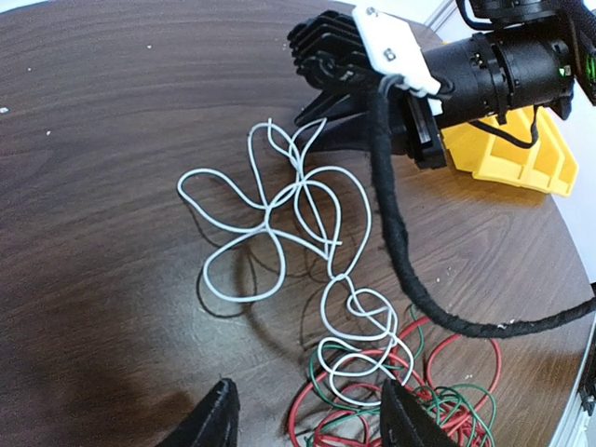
**What distance separates the spot at pixel (373, 86) from the camera?**
13.0 cm

**What distance separates the spot at pixel (50, 223) from the camera?**
14.4 cm

**What distance separates the spot at pixel (195, 342) from the camera?**
15.8 cm

**What distance separates the spot at pixel (538, 186) from the camera?**
37.9 cm

